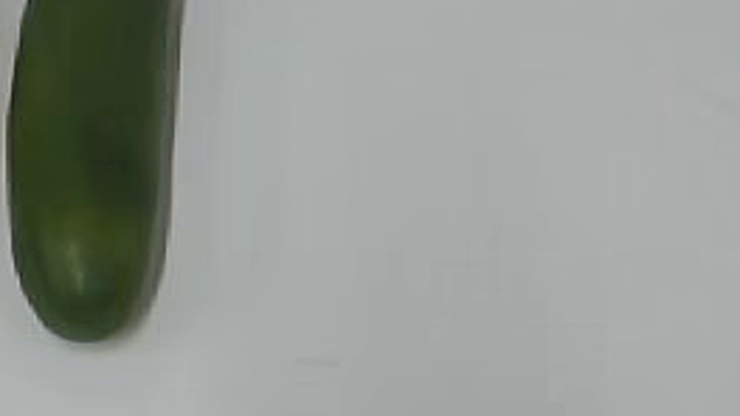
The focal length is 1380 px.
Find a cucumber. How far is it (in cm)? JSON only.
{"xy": [91, 119], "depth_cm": 38.3}
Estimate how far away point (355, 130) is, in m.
0.434
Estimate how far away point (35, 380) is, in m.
0.381
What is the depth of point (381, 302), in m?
0.398
